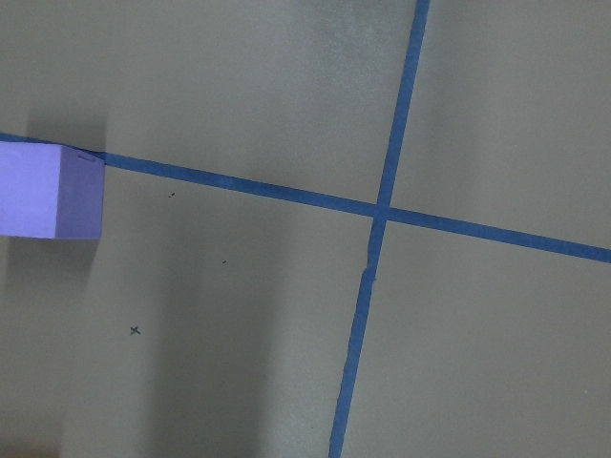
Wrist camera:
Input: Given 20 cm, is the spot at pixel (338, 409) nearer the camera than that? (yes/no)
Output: No
